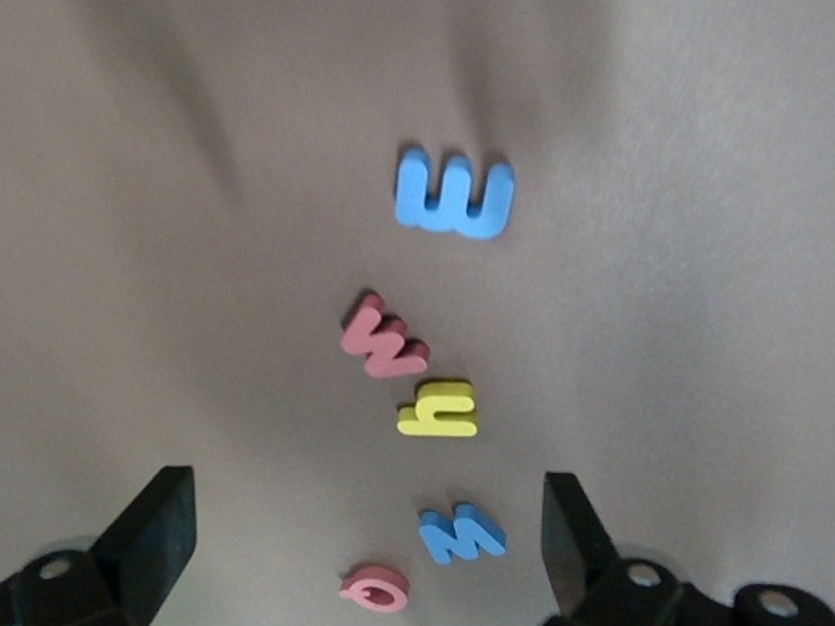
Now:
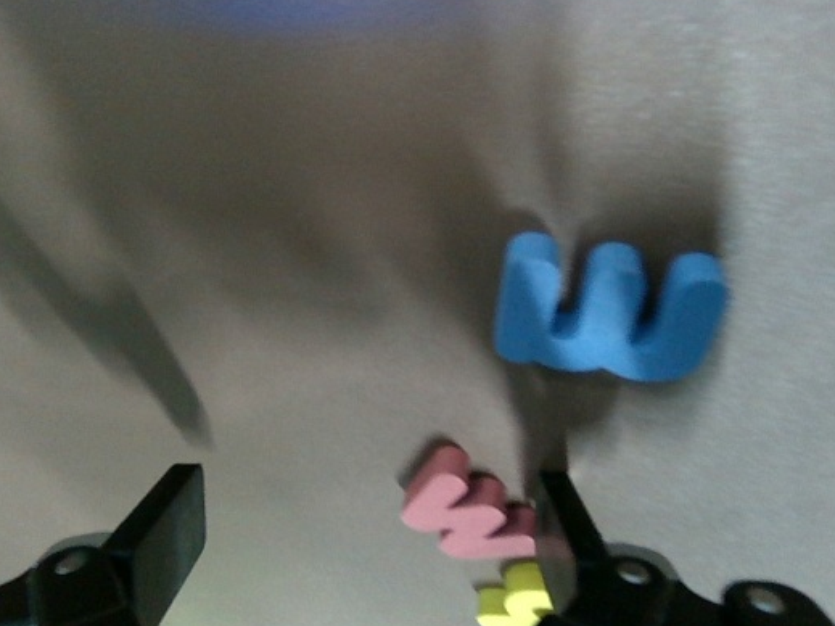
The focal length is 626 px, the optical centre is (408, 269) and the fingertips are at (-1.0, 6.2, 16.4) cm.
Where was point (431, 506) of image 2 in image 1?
[360, 332]
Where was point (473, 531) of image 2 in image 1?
[386, 354]
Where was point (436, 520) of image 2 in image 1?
[363, 345]
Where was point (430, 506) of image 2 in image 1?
[358, 332]
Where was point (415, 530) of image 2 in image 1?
[350, 353]
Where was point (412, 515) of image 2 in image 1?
[347, 341]
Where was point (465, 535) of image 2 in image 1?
[381, 356]
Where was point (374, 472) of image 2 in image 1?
[324, 315]
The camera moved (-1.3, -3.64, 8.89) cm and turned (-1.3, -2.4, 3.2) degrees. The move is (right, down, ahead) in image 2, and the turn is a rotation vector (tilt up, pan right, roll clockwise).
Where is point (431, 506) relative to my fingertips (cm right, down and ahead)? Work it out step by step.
Match in image 1: (360, 332)
Lens distortion: small
Without the rotation = (360, 332) rotated by (1.3, 2.4, -3.2) degrees = (390, 319)
Shift in y = 319 − 506 = -187 px
Pixels from centre = 319 − 269 = 50 px
Depth = (focal length × move down − pixels from centre × move ahead) ÷ shift = (626 × (-3.64) − 50 × 8.89) ÷ (-187) = (-2278.64 − 444.5) ÷ (-187) = -2723.14 ÷ (-187) = 14.6 cm
Right of the camera = (x − centre x) × depth ÷ focal length = (431 − 408) × 14.6 ÷ 626 = 0.5 cm
Down from the camera = (y − centre y) × depth ÷ focal length = (506 − 269) × 14.6 ÷ 626 = 5.5 cm
Offset = (right, down, depth) − fingertips = (0.5, 5.5, 14.6) − (-1.0, 6.2, 16.4) = (1.5, -0.7, -1.8) cm
Would closing now pinch that exact spot? yes
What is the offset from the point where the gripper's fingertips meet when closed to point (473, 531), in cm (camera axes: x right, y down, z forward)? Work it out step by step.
Match in image 1: (386, 354)
Lens distortion: small
Without the rotation = (386, 354) rotated by (1.3, 2.4, -3.2) degrees = (417, 340)
Shift in y = 340 − 531 = -191 px
Pixels from centre = 340 − 269 = 71 px
Depth = (focal length × move down − pixels from centre × move ahead) ÷ shift = (626 × (-3.64) − 71 × 8.89) ÷ (-191) = (-2278.64 − 631.19) ÷ (-191) = -2909.83 ÷ (-191) = 15.2 cm
Right of the camera = (x − centre x) × depth ÷ focal length = (473 − 408) × 15.2 ÷ 626 = 1.6 cm
Down from the camera = (y − centre y) × depth ÷ focal length = (531 − 269) × 15.2 ÷ 626 = 6.4 cm
Offset = (right, down, depth) − fingertips = (1.6, 6.4, 15.2) − (-1.0, 6.2, 16.4) = (2.6, 0.2, -1.2) cm
Would closing now pinch that exact spot? maybe
